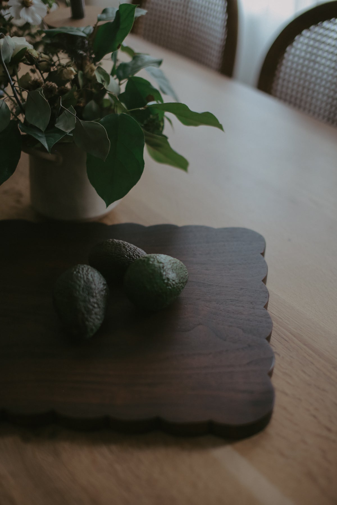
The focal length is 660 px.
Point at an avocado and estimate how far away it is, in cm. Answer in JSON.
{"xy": [81, 300], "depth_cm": 80.4}
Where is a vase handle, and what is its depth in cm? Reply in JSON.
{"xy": [44, 155], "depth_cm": 95.2}
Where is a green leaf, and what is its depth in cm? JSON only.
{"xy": [118, 158], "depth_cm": 90.1}
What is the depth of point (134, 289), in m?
0.840
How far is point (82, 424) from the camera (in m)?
0.773
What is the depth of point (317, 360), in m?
0.870
